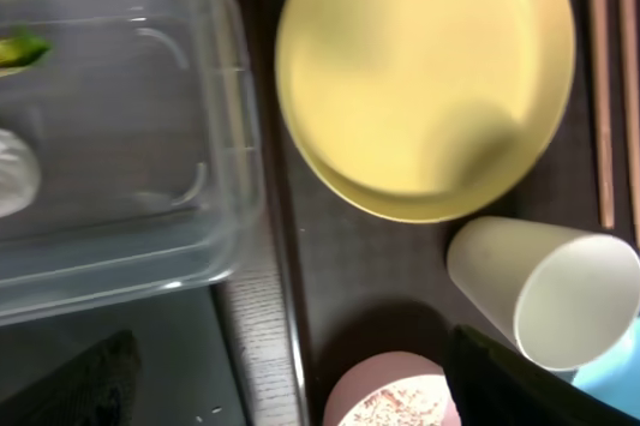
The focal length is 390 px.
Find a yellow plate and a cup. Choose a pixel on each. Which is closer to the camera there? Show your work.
Yellow plate: at (425, 76), depth ≈ 24.4 cm
Cup: at (530, 275), depth ≈ 19.1 cm
Compare the depths: 19.1 < 24.4
Answer: cup
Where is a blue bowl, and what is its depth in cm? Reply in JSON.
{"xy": [626, 378], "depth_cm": 31.9}
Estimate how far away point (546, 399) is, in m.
0.061
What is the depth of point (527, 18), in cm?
24.1
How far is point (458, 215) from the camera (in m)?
0.248
